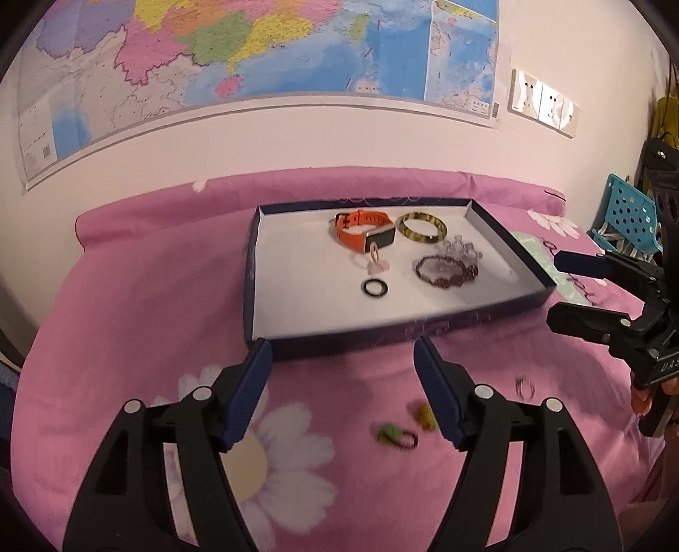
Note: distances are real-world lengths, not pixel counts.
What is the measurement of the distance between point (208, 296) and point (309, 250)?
11.3 cm

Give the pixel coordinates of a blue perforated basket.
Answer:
(624, 217)

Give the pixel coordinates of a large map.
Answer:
(255,51)

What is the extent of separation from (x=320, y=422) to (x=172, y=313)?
0.16 meters

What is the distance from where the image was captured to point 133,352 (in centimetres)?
16.3

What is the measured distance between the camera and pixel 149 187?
311mm

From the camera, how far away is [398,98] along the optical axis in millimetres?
309

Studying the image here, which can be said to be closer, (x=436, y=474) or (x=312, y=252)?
(x=436, y=474)

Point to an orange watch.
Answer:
[361, 232]

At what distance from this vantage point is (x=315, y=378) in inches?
6.74

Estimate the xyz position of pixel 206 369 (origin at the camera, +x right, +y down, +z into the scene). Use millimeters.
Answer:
(-101, 71, 166)

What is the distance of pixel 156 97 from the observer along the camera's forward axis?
0.23 metres

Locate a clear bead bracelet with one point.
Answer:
[461, 251]

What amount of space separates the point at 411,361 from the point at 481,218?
0.25 m

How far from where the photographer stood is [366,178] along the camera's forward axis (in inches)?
14.35

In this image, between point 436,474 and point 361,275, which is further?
point 361,275

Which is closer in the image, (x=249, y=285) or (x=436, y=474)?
(x=436, y=474)

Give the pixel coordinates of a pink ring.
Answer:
[376,259]

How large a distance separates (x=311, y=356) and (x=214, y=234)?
194mm

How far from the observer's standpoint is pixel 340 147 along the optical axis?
348 mm

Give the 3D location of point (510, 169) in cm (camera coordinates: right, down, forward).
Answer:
(33.8, -20.9, 41.4)

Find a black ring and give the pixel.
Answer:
[374,289]

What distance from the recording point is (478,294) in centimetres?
23.8
